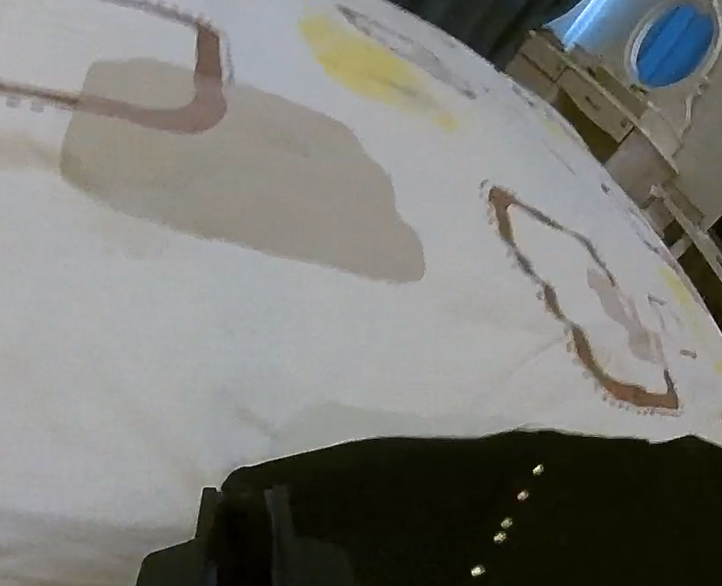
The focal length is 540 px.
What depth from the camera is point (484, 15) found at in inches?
113.89

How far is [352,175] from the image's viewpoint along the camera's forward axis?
31.3 centimetres

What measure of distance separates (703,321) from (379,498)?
3.469 feet

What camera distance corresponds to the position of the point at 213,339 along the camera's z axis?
0.540 feet

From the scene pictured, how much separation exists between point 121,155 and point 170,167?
22 millimetres

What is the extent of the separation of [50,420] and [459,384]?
168mm

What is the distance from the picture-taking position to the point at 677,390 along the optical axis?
1.568 feet

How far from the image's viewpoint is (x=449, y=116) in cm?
59.8

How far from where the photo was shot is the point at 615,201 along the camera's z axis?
1092 millimetres

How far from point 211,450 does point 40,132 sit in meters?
0.151

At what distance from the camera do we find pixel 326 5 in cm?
74.1

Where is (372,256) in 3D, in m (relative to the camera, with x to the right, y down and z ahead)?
(0.006, -0.017, 0.260)

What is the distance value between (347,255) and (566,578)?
168 millimetres

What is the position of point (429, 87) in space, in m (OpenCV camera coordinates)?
(0.097, -0.265, 0.660)

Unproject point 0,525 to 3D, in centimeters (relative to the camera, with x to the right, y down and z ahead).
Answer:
(-7.7, 5.0, 8.9)

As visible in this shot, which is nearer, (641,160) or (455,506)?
(455,506)

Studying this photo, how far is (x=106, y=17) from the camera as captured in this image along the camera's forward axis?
0.996 feet

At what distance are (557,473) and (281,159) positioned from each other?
0.205m

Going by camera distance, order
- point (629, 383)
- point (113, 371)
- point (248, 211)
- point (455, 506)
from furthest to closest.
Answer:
point (629, 383) > point (248, 211) > point (455, 506) > point (113, 371)

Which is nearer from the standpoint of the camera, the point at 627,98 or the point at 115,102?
the point at 115,102

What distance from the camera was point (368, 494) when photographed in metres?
0.148

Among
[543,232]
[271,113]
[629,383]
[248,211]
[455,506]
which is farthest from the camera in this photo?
[543,232]

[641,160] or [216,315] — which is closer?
[216,315]
